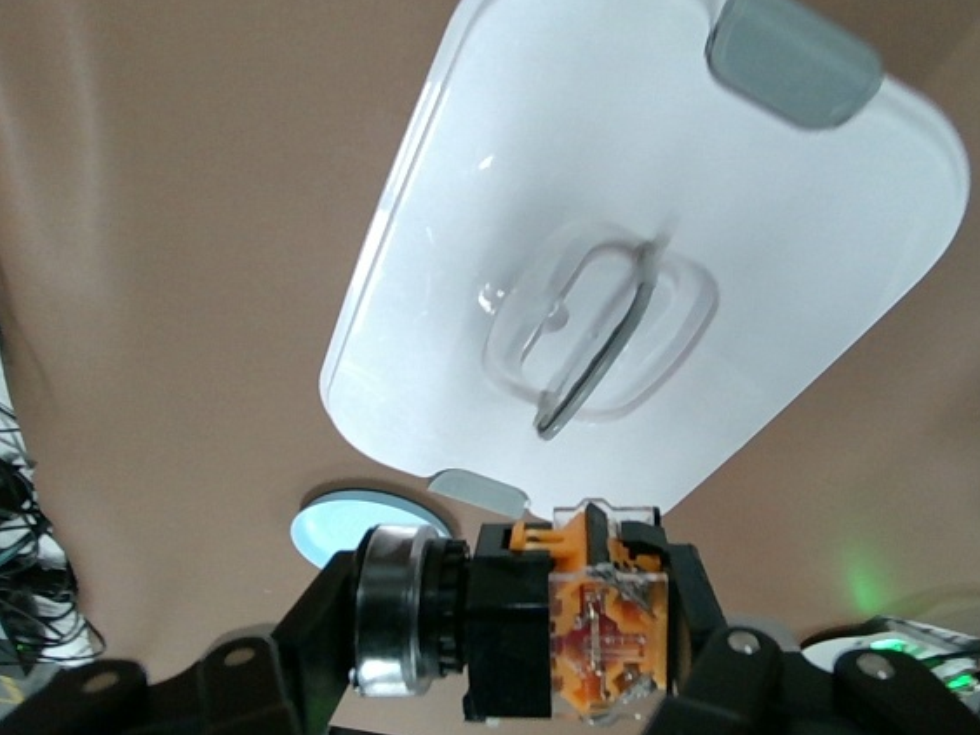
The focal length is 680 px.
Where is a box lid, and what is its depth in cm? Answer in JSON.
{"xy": [519, 220], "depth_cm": 30.3}
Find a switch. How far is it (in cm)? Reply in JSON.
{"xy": [580, 620], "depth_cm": 13.8}
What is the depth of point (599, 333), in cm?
34.3
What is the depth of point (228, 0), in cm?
39.5
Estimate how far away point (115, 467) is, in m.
0.728
